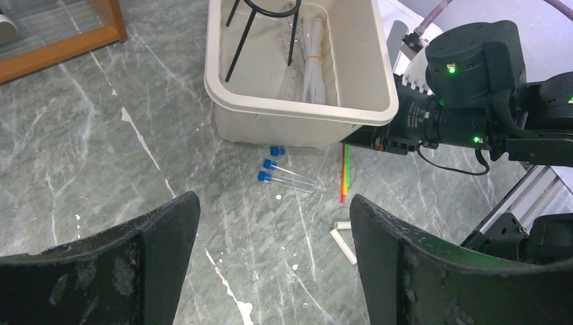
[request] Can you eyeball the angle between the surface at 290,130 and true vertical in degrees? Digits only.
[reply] 9
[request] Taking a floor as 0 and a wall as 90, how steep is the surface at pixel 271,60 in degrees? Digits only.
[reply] 1
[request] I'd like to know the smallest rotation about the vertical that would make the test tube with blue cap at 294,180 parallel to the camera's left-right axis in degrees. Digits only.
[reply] 8
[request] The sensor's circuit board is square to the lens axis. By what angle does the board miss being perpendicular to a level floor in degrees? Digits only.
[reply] 63
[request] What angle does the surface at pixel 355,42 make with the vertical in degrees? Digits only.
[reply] 3
